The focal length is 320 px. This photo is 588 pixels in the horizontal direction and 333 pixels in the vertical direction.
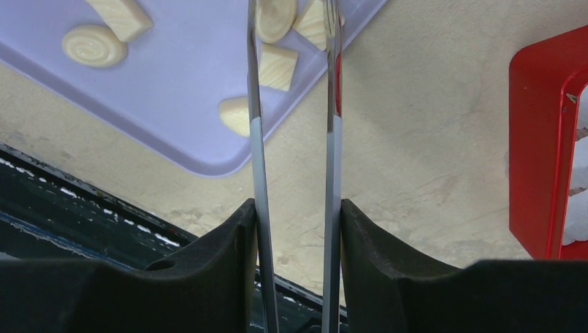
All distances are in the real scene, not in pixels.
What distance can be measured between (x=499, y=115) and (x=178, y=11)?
251mm

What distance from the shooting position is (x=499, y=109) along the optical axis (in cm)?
24.8

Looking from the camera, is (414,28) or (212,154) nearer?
(414,28)

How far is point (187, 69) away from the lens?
228 mm

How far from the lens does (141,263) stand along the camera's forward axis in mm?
333

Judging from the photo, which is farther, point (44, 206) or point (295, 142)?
point (44, 206)

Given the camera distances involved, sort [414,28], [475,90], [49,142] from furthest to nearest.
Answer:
1. [49,142]
2. [475,90]
3. [414,28]

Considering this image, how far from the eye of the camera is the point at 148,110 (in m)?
0.244

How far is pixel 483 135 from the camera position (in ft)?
0.852

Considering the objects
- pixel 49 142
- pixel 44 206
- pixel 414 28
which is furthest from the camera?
pixel 44 206

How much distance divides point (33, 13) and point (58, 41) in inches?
0.74

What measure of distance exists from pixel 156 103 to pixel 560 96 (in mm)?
270

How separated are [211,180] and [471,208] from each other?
248 millimetres

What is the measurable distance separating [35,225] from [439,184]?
1.250ft

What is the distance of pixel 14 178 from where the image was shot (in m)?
0.277

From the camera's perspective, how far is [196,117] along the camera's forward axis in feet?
0.814

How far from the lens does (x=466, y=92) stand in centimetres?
24.0

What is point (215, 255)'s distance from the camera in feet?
0.265

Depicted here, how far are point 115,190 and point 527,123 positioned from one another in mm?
342

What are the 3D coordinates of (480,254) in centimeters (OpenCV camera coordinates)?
(20.3, 9.6, 33.7)

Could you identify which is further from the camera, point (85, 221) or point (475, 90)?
point (85, 221)

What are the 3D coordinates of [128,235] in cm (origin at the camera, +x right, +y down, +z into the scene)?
(-16.2, 6.8, 31.3)

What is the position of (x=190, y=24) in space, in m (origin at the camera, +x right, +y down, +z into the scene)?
(-0.069, -0.094, 0.212)
